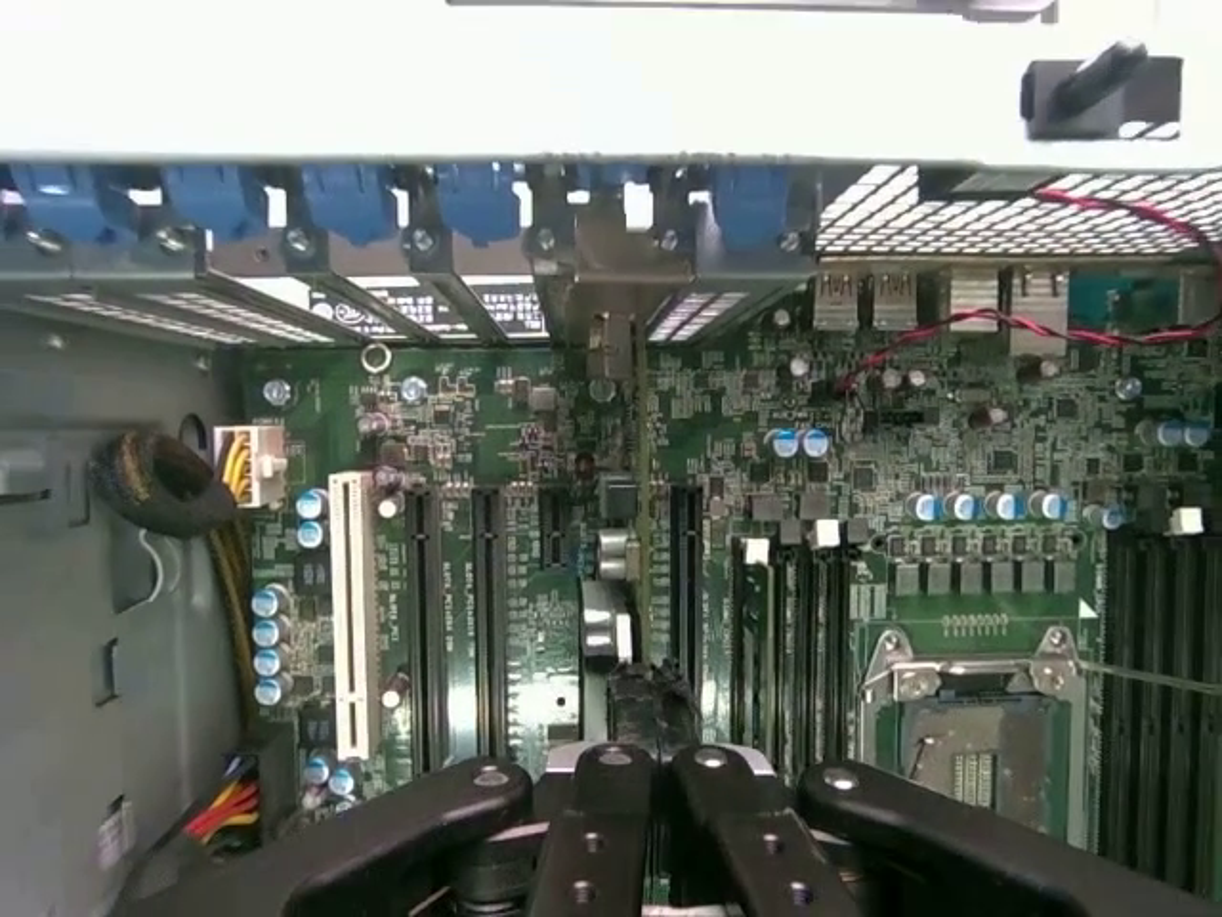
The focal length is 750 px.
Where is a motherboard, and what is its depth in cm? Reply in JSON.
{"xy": [884, 562], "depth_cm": 24.1}
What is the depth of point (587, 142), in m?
0.083
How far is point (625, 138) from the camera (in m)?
0.083
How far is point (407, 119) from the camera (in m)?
0.082
